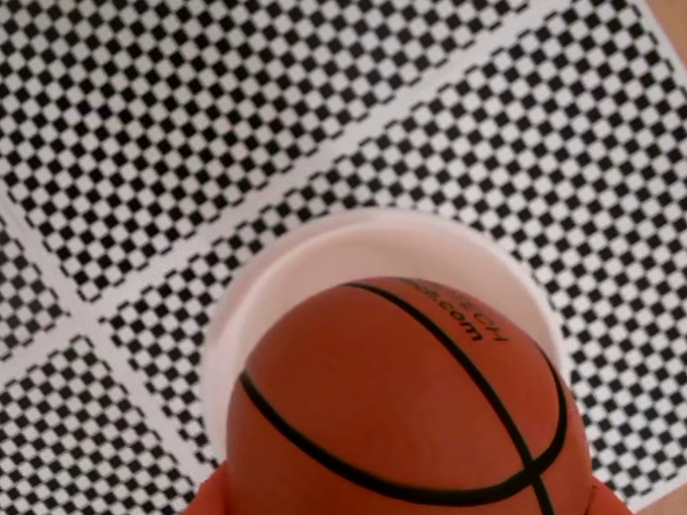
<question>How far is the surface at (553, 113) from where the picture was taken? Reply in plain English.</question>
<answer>The surface at (553, 113) appears at a camera distance of 20.3 centimetres.</answer>
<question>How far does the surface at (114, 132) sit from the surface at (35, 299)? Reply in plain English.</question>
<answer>Measured in 3D, the distance from the surface at (35, 299) to the surface at (114, 132) is 8.6 centimetres.</answer>
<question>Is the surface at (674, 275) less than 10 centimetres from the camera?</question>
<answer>No.</answer>
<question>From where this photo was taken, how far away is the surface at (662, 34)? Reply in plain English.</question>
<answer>The range from the camera to the surface at (662, 34) is 20.0 centimetres.</answer>
